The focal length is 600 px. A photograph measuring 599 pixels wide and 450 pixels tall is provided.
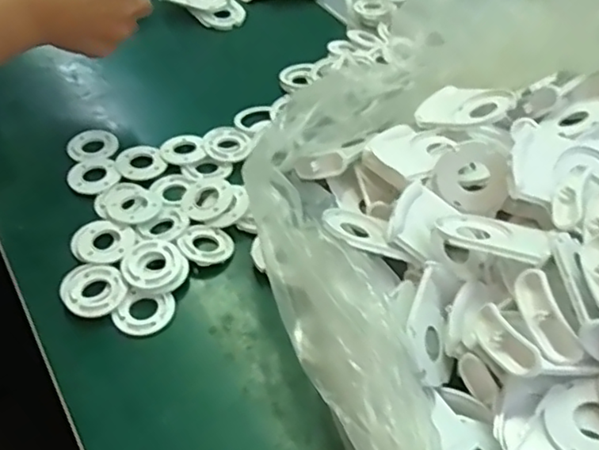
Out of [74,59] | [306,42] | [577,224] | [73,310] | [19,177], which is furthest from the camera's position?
[306,42]

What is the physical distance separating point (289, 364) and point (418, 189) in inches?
6.34

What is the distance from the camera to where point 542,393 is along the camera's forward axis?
0.350 metres

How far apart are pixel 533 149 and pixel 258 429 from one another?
0.274 metres

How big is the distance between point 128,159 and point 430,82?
11.56 inches

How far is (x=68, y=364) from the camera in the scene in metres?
0.410

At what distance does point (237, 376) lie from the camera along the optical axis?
413 mm

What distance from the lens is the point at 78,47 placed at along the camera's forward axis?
0.497m

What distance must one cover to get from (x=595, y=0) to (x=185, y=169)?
376 mm

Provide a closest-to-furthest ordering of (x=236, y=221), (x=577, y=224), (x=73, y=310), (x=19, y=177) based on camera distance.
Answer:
(x=577, y=224) → (x=73, y=310) → (x=236, y=221) → (x=19, y=177)

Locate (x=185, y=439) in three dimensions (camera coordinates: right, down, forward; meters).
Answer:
(-0.073, 0.137, 0.382)

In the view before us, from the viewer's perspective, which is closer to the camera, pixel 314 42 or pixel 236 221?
pixel 236 221

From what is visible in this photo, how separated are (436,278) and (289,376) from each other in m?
0.123

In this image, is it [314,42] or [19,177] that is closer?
[19,177]

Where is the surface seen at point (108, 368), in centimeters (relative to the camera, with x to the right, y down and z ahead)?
(-13.2, 9.8, 41.1)

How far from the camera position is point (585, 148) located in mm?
445

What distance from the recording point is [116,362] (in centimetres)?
41.4

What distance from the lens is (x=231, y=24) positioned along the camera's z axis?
0.733 metres

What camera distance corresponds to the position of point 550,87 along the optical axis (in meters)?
0.492

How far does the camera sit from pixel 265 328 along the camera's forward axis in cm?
44.0

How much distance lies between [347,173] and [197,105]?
11.43 inches

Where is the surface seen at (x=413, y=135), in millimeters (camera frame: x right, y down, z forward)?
(98, -77, 513)
